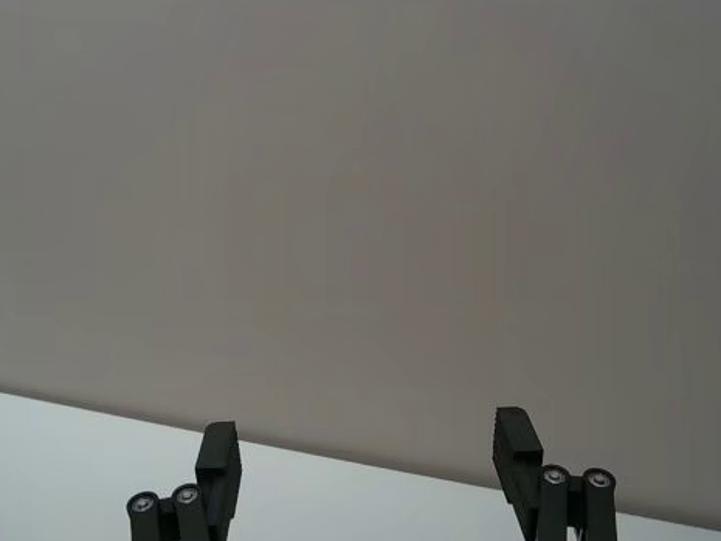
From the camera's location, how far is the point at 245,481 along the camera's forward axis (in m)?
0.447

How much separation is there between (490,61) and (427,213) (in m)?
0.097

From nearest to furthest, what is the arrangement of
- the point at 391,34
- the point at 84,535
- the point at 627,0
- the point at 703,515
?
the point at 627,0
the point at 391,34
the point at 84,535
the point at 703,515

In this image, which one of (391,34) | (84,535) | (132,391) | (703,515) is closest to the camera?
(391,34)

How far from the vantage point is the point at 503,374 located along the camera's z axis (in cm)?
41.9

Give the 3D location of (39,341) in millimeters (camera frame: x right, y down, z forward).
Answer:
(-278, 62, 521)

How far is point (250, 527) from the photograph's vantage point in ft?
1.332

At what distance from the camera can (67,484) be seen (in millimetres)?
437

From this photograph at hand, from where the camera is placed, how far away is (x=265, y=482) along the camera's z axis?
0.447 metres

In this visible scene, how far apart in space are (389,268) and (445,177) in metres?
0.074

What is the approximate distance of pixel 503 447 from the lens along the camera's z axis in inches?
6.22

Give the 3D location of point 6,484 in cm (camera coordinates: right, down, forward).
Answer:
(-25.8, 15.6, 43.5)

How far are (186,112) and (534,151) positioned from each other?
0.725 ft

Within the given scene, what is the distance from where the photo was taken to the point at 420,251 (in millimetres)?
397

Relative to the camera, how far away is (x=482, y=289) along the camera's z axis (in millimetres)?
396

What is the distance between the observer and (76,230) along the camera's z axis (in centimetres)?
46.3

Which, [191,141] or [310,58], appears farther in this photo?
[191,141]

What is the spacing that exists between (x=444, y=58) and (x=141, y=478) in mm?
359

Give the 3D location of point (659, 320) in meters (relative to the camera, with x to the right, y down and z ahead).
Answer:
(0.181, 0.030, 0.372)

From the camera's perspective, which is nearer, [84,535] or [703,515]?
[84,535]

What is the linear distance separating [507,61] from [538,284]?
13.6 cm

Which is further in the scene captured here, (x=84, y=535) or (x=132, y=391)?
(x=132, y=391)

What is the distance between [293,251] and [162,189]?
10.4 centimetres
